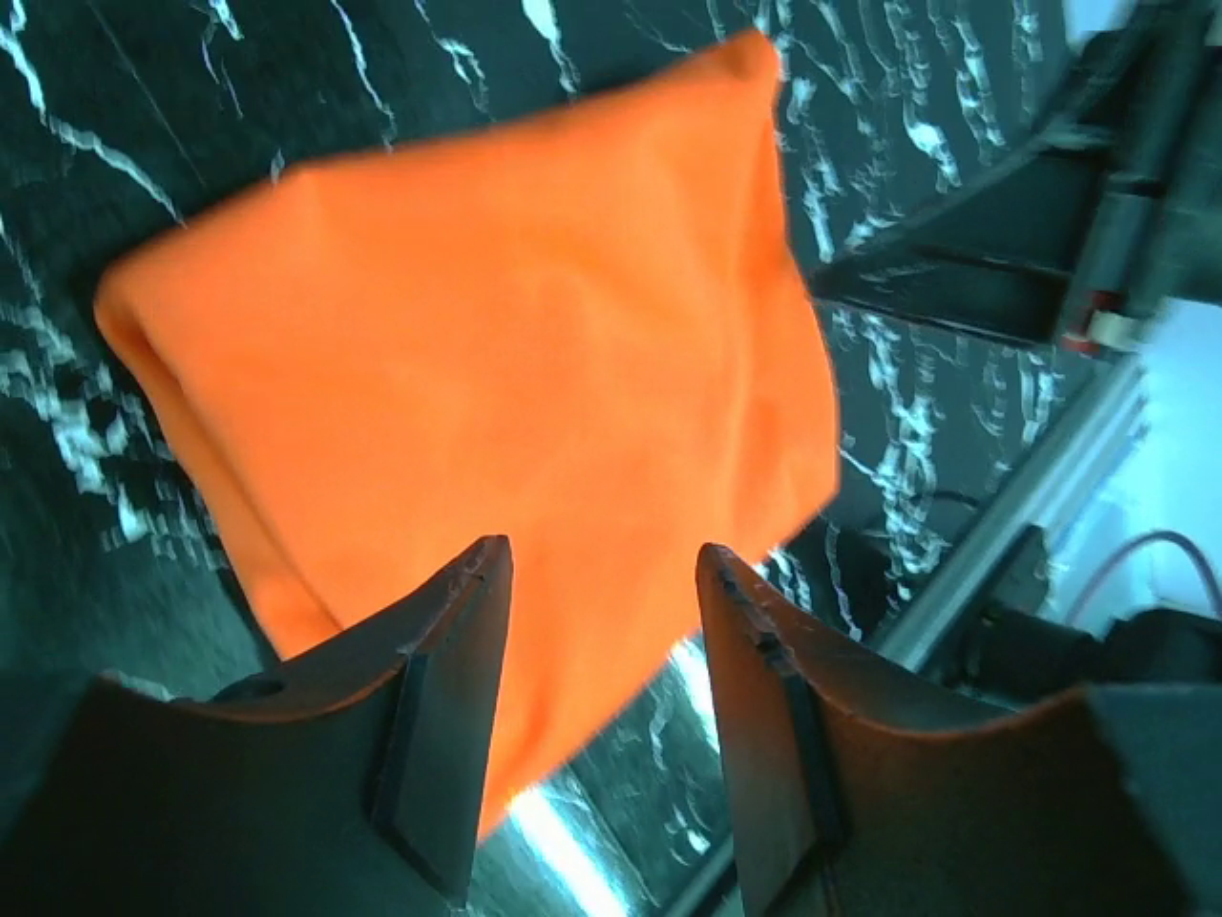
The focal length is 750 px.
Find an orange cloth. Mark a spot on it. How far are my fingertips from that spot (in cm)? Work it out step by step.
Where the fingertips would meet: pixel (604, 562), depth ~ 14.9 cm
Orange cloth: pixel (537, 329), depth ~ 22.9 cm
Forward = object depth - fingertip depth = 22.9 - 14.9 = 8.0 cm
Right of the fingertips ~ -2.2 cm
Down from the fingertips ~ -6.1 cm
Distance = sqrt(forward**2 + right**2 + down**2) = sqrt(8.0**2 + (-2.2)**2 + (-6.1)**2) = 10.3 cm
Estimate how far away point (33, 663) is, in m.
0.19
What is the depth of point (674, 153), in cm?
24.5
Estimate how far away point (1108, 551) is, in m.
0.64
